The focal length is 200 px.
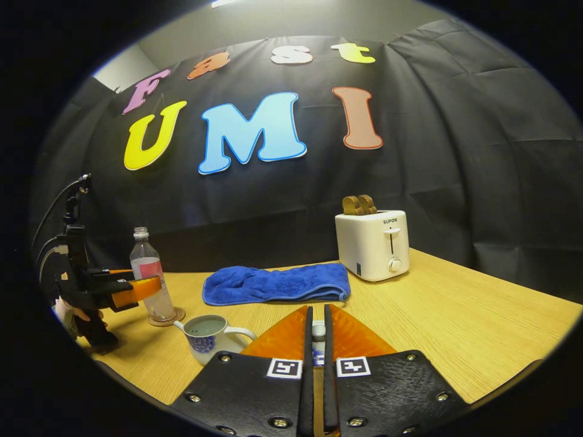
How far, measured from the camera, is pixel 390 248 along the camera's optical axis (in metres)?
0.373

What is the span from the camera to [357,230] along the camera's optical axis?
1.354ft

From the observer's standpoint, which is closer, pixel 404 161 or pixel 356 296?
pixel 356 296

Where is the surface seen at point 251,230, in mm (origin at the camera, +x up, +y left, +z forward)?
(-44, 135, 636)

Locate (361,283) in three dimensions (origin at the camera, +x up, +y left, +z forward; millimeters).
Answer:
(-169, -157, 399)

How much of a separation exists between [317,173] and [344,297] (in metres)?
0.449

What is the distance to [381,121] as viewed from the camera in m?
0.619

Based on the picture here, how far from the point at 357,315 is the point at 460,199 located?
0.547m

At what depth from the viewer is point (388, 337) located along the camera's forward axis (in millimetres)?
188

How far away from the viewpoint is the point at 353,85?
2.000ft

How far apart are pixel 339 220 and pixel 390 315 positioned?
14.28 inches

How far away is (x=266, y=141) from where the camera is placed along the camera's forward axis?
612mm

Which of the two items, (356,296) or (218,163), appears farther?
(218,163)

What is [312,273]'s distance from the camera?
439 millimetres

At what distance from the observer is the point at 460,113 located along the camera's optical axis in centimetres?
37.5

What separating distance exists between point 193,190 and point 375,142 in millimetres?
688

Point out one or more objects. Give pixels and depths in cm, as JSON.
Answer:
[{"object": "open teapot", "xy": [208, 336], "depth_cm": 15.9}]

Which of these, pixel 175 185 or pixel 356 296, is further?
pixel 175 185
